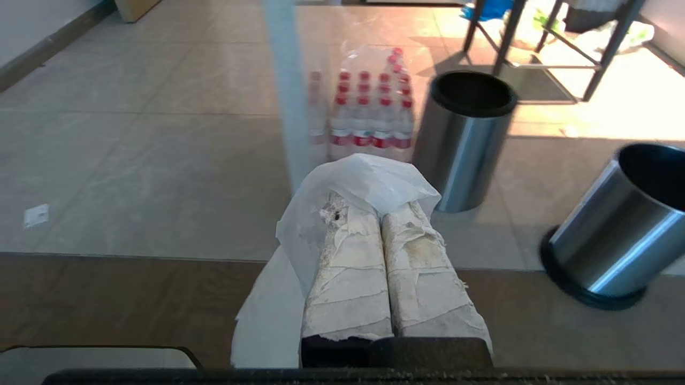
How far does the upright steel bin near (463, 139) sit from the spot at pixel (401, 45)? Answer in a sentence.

Taking depth into account, the spot at pixel (401, 45) and the upright steel bin near (463, 139) are 112 centimetres apart.

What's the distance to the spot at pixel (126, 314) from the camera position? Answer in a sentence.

The spot at pixel (126, 314) lies at roughly 78 centimetres from the camera.

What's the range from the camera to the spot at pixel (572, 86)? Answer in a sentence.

The distance from the camera to the spot at pixel (572, 86) is 149 centimetres.

